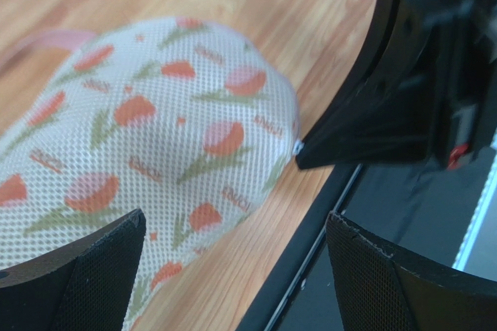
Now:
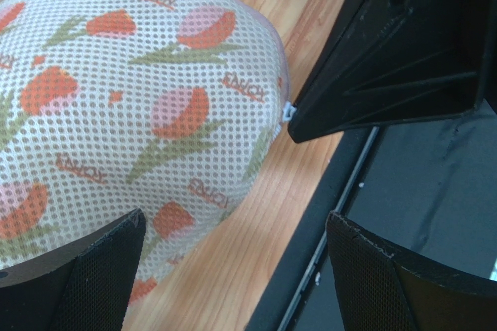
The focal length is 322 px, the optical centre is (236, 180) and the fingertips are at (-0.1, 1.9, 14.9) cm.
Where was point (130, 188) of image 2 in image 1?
[178, 188]
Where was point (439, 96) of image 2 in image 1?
[403, 148]
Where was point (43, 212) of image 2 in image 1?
[113, 197]
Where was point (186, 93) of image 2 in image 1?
[228, 125]
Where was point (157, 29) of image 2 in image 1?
[211, 78]
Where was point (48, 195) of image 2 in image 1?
[118, 186]
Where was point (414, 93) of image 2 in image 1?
[387, 144]
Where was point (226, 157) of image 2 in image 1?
[252, 173]
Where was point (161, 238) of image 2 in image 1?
[193, 230]
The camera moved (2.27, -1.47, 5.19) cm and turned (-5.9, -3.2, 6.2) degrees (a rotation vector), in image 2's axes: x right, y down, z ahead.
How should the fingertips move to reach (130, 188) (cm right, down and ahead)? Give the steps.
In image 1: (178, 188)
Lens distortion: small
Without the rotation = (178, 188) rotated by (5.9, 3.2, -6.2) degrees = (196, 160)
Parallax in x = 196 - 130 = 66 px
Pixels from centre = 196 - 236 = -40 px
Depth = (focal length × move right - pixels from centre × move ahead) / parallax = (322 × 2.27 - (-40) × 5.19) / 66 = (730.94 - (-207.6)) / 66 = 938.54 / 66 = 14.2 cm
Right of the camera = (x - centre x) × depth / focal length = (130 - 236) × 14.2 / 322 = -4.7 cm
Down from the camera = (y - centre y) × depth / focal length = (188 - 180) × 14.2 / 322 = 0.4 cm
Offset = (right, down, depth) - fingertips = (-4.7, 0.4, 14.2) - (-0.1, 1.9, 14.9) = (-4.6, -1.5, -0.7) cm
Would the fingertips close on that exact spot? maybe
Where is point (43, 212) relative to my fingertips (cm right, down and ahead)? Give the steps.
In image 1: (113, 197)
Lens distortion: small
Without the rotation = (113, 197) rotated by (5.9, 3.2, -6.2) degrees = (134, 176)
Parallax in x = 134 - 43 = 91 px
Pixels from centre = 134 - 236 = -102 px
Depth = (focal length × move right - pixels from centre × move ahead) / parallax = (322 × 2.27 - (-102) × 5.19) / 91 = (730.94 - (-529.38)) / 91 = 1260.32 / 91 = 13.8 cm
Right of the camera = (x - centre x) × depth / focal length = (43 - 236) × 13.8 / 322 = -8.3 cm
Down from the camera = (y - centre y) × depth / focal length = (212 - 180) × 13.8 / 322 = 1.4 cm
Offset = (right, down, depth) - fingertips = (-8.3, 1.4, 13.8) - (-0.1, 1.9, 14.9) = (-8.2, -0.5, -1.1) cm
Would the fingertips close on that exact spot? no
